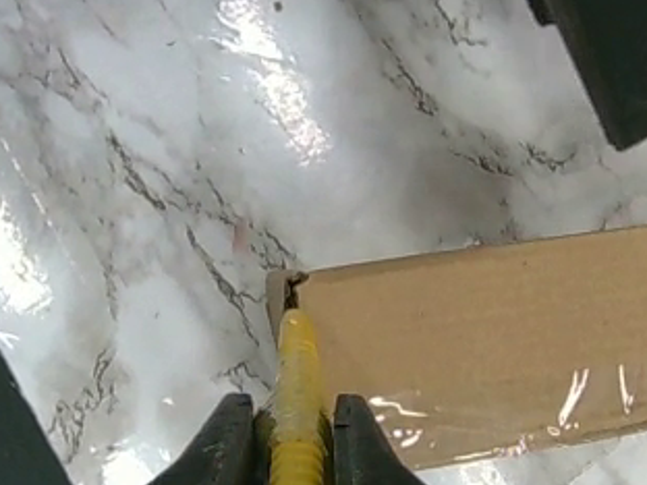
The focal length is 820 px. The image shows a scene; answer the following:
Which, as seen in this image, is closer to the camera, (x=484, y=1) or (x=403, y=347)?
(x=403, y=347)

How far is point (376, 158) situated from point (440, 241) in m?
0.04

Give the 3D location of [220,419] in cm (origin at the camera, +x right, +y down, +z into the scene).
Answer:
(-1.6, 2.9, 12.9)

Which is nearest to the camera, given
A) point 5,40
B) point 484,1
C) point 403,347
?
point 403,347

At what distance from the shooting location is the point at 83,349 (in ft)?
0.92

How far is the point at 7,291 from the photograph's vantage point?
0.28 m

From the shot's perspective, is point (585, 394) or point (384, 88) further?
point (384, 88)

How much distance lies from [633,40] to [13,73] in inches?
7.79

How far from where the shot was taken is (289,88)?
290mm

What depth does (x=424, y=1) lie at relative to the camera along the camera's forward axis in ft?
0.97

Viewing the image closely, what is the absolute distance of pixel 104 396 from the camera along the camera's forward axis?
28.2 centimetres

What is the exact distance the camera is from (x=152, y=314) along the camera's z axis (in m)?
0.28

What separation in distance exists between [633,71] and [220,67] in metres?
0.15

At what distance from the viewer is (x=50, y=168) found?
28.0 centimetres

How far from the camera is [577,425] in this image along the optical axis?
198 mm

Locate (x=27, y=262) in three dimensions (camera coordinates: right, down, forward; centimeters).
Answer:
(-10.1, 0.7, 27.9)

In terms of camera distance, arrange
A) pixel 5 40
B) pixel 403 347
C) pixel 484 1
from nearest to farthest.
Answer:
1. pixel 403 347
2. pixel 5 40
3. pixel 484 1

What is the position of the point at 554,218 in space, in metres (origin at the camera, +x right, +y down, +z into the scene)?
(0.085, -0.008, 0.302)

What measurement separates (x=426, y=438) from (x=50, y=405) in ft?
0.48

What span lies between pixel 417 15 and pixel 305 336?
0.16 m

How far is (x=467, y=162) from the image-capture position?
0.30 m

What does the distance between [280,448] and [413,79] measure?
0.20 meters

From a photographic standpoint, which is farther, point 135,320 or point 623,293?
point 135,320
